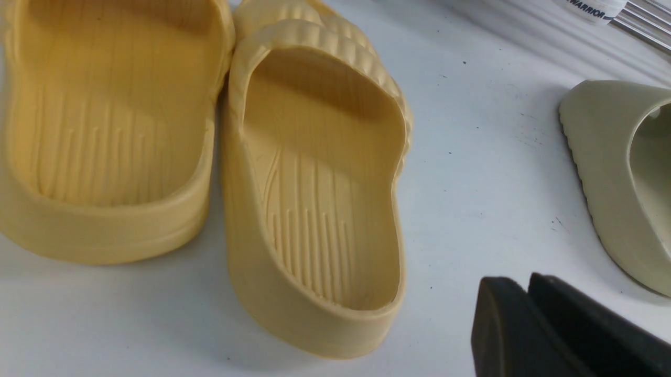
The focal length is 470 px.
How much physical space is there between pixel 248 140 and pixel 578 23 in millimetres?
516

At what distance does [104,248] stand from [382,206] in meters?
0.132

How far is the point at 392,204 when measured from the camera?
24.2cm

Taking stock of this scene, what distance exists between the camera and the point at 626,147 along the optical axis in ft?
1.168

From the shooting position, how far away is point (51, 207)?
15.0 cm

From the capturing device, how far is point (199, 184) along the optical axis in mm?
188

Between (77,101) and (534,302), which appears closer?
(534,302)

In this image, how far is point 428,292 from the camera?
0.246 metres

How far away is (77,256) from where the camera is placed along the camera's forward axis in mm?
158

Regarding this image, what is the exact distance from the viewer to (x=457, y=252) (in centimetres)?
27.4

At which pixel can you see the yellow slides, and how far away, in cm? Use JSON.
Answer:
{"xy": [315, 184], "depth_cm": 24.0}

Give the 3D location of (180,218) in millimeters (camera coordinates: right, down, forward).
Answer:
(-60, 9, 180)

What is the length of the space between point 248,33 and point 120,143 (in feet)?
0.279

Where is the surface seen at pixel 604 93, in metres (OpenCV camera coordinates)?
(0.232, -0.088, 0.414)

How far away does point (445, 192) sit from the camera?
304mm

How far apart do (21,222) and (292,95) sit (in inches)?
6.34

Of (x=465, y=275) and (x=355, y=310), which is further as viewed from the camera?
(x=465, y=275)

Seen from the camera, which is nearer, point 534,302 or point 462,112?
point 534,302
